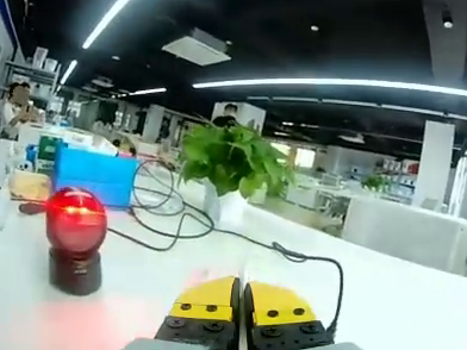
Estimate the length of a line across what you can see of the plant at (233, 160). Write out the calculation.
Real size: about 30.3 cm
Edge pixels: (180, 156), (286, 165)
Size in pixels = sqrt((286 - 180)^2 + (165 - 156)^2) = 106 px
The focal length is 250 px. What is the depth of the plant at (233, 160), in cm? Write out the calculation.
Distance = focal length * real size / size in pixels = 250 * 30.3 / 106 = 71.5 cm
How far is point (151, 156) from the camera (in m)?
1.234
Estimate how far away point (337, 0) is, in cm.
217.1
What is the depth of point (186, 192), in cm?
103.4
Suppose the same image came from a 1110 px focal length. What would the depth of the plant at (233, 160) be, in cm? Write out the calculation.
Distance = focal length * real size / size in pixels = 1110 * 30.3 / 106 = 317.3 cm
